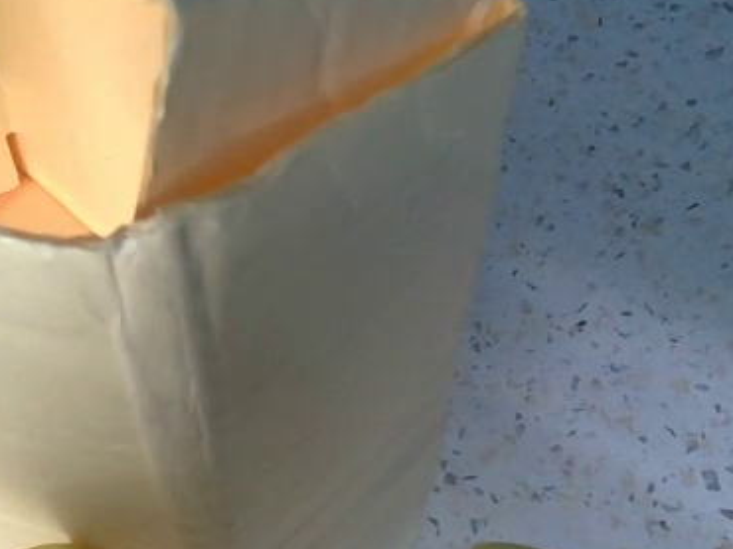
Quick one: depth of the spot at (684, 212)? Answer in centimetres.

About 19.6 centimetres

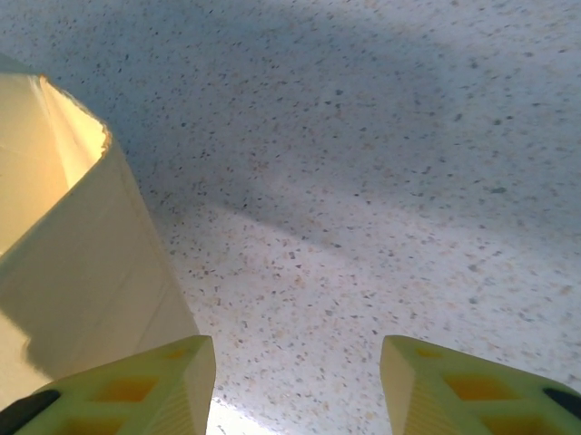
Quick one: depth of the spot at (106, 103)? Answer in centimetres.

About 27.1 centimetres

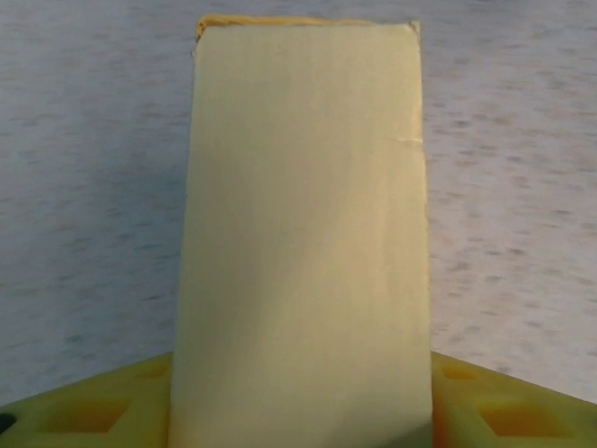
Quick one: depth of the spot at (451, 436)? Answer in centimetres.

About 6.5 centimetres

